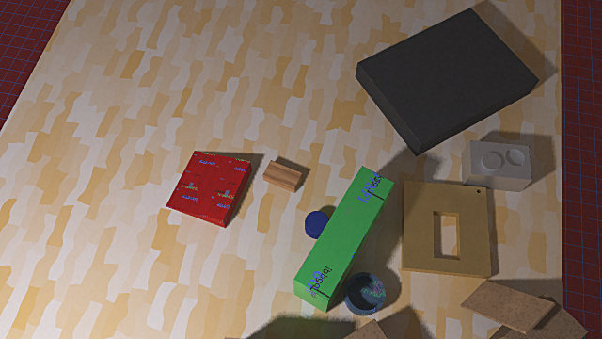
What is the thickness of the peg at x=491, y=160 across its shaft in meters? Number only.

0.028

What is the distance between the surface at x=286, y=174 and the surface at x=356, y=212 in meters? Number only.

0.147

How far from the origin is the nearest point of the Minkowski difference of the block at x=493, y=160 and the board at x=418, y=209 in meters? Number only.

0.005

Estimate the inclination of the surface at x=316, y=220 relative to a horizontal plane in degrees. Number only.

0

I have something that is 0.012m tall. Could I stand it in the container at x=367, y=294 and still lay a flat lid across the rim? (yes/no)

yes

